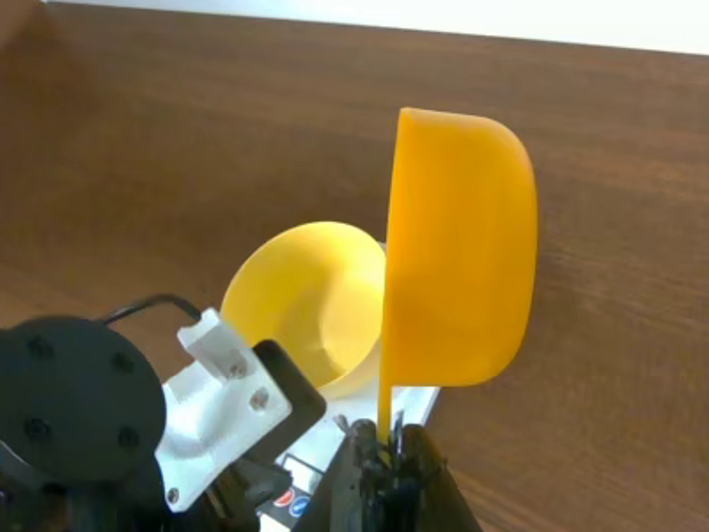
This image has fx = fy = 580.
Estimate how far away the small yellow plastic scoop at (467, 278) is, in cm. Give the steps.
Physical size ≈ 2.7 cm
Edge pixels: (386, 274), (531, 282)
Size in the image = √((531 - 386)² + (282 - 274)²) = 145 px
Distance from the camera = focal length × physical size / size in the image = 580 × 2.7 / 145 = 10.8 cm
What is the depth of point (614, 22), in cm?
49.4
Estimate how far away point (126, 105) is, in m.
0.699
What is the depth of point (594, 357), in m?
0.375
